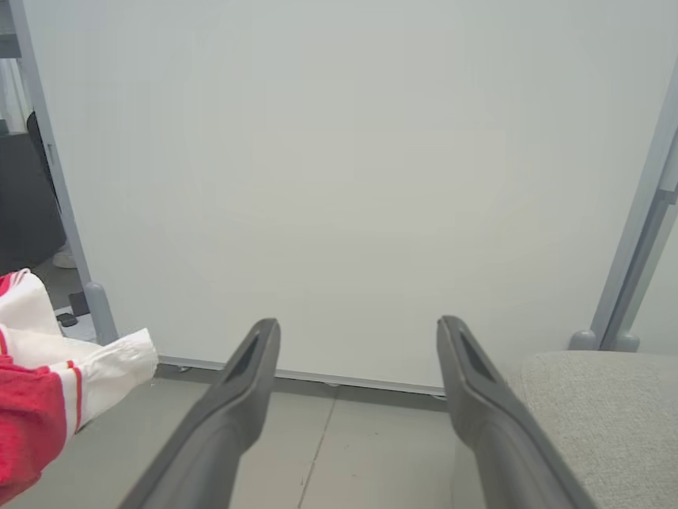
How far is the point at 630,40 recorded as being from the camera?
496 millimetres

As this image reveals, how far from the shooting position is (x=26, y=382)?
200 millimetres

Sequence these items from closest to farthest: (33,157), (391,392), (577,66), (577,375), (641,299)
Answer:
(577,375), (577,66), (641,299), (391,392), (33,157)

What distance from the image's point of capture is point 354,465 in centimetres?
65.2

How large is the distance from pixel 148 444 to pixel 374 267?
0.510m

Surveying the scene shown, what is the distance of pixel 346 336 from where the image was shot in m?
0.739

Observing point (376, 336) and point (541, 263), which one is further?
point (376, 336)

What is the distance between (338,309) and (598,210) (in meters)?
0.457

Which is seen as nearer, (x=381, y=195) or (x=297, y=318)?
(x=381, y=195)

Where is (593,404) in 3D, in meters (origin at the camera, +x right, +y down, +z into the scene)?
(0.218, 0.129, 0.321)

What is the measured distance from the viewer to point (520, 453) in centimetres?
6.6

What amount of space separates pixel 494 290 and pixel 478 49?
37.6 centimetres

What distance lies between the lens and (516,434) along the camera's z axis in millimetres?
69

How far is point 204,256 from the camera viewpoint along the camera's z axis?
2.328ft

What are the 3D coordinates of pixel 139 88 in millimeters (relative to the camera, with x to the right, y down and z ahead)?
(-308, -256, 608)

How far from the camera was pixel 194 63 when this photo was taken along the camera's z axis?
58.3 centimetres

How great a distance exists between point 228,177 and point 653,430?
0.616m

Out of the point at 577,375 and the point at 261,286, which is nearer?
the point at 577,375

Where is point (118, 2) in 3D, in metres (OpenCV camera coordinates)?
(-0.320, -0.364, 0.565)

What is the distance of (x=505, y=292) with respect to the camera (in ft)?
2.157

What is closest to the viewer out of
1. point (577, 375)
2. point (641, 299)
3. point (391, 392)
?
point (577, 375)

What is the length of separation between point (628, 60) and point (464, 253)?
34.6 centimetres

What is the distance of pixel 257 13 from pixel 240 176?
0.771ft
